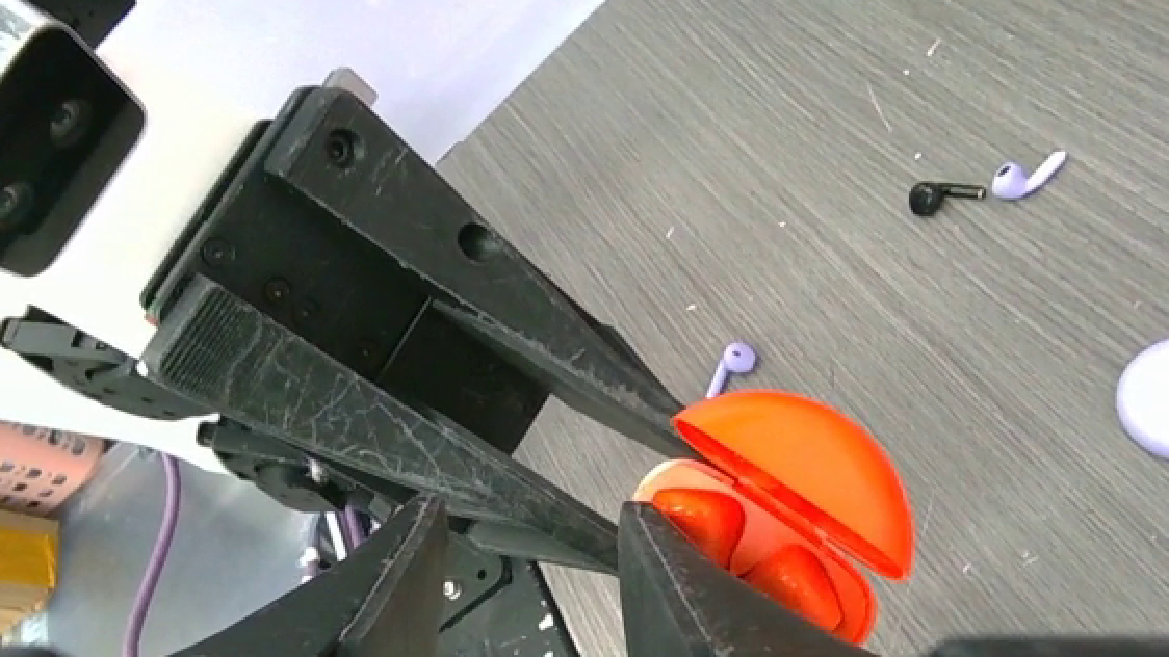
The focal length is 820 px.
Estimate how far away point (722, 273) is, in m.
0.452
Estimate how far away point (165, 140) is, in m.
0.166
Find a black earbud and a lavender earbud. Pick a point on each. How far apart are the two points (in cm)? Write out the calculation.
Black earbud: pixel (924, 196), depth ≈ 39.1 cm
Lavender earbud: pixel (1014, 186), depth ≈ 36.6 cm
Gap in the image plane ≈ 2.9 cm
Depth gap = 39.1 - 36.6 = 2.5 cm
Total distance = sqrt(gap in the image plane^2 + depth gap^2) = sqrt(2.9^2 + 2.5^2) = 3.8 cm
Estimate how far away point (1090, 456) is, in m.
0.319
